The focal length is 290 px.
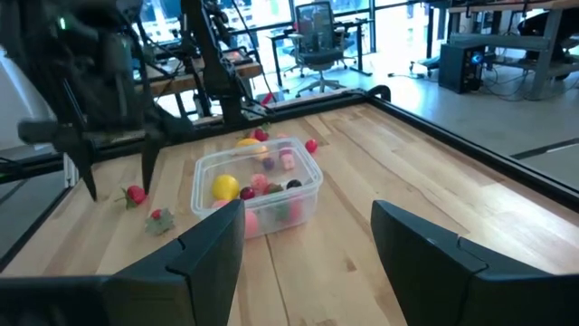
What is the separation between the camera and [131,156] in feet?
2.388

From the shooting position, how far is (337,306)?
0.922 ft

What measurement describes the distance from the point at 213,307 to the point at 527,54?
13.113ft

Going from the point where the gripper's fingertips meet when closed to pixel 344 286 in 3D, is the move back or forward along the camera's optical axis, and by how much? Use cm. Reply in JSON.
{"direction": "forward", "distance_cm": 19.1}

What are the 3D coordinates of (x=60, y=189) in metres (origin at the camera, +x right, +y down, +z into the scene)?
(-0.477, 0.054, 0.608)

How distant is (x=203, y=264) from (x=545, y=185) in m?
0.467

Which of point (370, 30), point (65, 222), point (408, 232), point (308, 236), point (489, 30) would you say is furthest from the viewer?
point (370, 30)

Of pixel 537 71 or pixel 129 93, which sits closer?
pixel 129 93

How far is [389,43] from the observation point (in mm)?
4015

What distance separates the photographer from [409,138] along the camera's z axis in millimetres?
588

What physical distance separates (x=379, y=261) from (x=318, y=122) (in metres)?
0.472

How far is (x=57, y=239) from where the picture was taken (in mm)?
447

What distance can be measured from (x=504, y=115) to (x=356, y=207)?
260.1 cm

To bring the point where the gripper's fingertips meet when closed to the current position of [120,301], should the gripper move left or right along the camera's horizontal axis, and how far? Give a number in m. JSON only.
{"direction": "left", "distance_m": 0.031}

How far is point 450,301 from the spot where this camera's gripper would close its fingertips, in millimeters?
52

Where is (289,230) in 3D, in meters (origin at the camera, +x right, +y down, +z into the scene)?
(0.001, 0.088, 0.390)

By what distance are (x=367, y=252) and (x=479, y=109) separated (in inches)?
109.83

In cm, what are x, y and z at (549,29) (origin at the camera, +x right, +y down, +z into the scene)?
(221.2, -113.6, 246.8)

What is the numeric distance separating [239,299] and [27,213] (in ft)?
1.619

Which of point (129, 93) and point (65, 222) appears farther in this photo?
point (65, 222)

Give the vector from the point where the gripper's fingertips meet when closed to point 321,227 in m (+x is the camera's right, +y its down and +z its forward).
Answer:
(0.033, 0.065, 0.278)

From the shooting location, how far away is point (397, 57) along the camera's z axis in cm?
402.1

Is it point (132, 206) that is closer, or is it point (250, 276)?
point (250, 276)

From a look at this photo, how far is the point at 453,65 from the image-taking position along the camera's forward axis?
119.10 inches

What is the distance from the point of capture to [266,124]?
0.774 m

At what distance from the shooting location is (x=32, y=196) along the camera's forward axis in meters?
0.602

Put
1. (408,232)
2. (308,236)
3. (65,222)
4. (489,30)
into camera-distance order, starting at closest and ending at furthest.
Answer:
(408,232)
(308,236)
(65,222)
(489,30)
